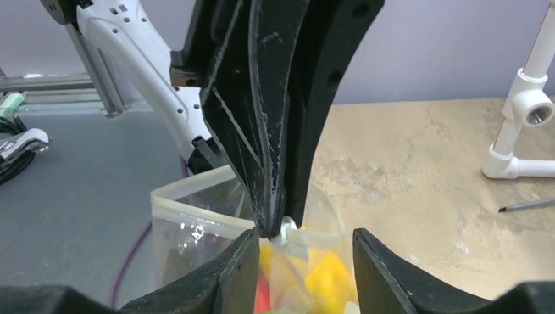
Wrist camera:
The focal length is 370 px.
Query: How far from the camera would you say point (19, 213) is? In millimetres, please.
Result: I'd estimate 558 mm.
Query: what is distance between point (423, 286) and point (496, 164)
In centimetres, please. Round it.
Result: About 51 cm, straight-line.
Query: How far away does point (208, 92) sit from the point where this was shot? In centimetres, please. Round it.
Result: Approximately 19 cm.
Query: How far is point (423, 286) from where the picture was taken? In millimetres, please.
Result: Roughly 76 mm from the viewpoint.
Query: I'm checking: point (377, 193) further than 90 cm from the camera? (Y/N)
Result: N
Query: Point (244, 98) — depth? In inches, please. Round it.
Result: 7 in or so.
